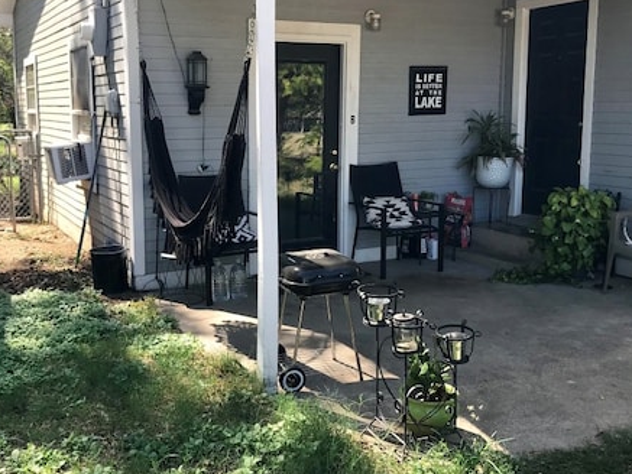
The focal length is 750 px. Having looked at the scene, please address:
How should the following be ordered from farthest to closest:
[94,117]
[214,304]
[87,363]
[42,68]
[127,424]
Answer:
1. [42,68]
2. [94,117]
3. [214,304]
4. [87,363]
5. [127,424]

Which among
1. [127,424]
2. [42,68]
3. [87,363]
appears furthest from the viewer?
[42,68]

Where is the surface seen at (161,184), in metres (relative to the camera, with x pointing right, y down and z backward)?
(-1.07, -0.36, -5.11)

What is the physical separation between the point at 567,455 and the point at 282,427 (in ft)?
3.75

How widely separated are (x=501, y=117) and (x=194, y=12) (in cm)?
313

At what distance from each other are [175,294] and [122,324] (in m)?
0.95

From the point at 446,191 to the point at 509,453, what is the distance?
166 inches

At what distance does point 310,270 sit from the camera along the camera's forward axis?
3720 mm

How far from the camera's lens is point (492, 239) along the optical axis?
6.77 m

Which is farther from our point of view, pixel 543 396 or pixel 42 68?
pixel 42 68

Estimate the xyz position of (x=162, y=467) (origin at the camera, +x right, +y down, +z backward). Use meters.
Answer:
(-0.59, 0.89, -2.88)

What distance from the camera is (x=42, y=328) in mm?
4416

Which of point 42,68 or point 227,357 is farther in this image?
point 42,68

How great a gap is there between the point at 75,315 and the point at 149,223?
1.06 meters

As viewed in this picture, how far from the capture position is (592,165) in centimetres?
630

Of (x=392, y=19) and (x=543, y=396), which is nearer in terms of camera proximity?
(x=543, y=396)

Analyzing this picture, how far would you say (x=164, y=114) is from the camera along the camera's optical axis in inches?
215

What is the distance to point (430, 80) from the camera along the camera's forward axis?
674 centimetres

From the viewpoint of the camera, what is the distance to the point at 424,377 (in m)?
3.15

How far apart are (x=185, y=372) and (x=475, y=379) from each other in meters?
1.47

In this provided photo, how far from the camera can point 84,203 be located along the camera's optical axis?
7035 mm

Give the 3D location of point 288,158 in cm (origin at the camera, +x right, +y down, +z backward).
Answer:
(-23, -66, -627)

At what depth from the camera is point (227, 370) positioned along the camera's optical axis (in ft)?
12.5
